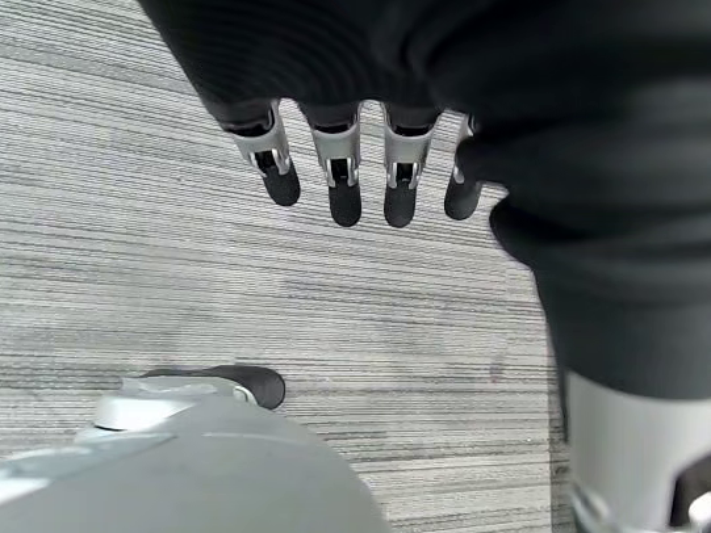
the surface at (312, 252) or the surface at (620, 385) farther away	the surface at (312, 252)
more remote of the surface at (346, 74) and the surface at (644, 327)	the surface at (346, 74)
line length the surface at (167, 75) to the surface at (620, 385)	68.6 cm
the surface at (615, 280) ↔ the surface at (397, 470) distance	65.6 cm
the surface at (615, 280)/the surface at (397, 470) closer to camera	the surface at (615, 280)
